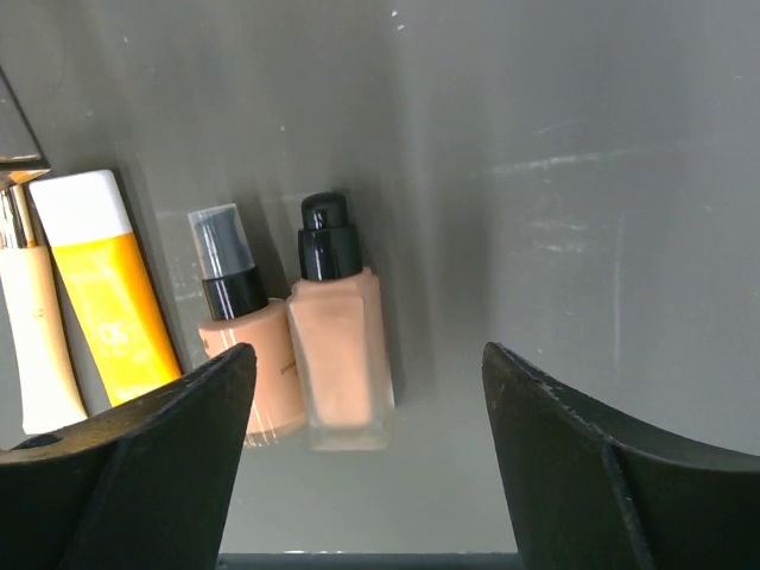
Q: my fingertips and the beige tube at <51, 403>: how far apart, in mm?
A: 184 mm
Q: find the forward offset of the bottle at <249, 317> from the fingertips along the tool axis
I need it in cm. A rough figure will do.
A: 3 cm
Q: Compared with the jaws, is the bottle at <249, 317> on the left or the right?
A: left
